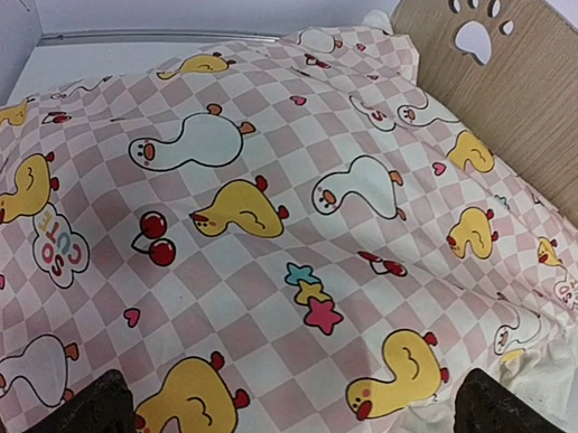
As for pixel 307,426 and pixel 542,354, the farther away is pixel 542,354.
Measured from the camera, pixel 180,307 is 14.4 centimetres away.
Measured from the camera, pixel 78,301 is 15.0 centimetres away.
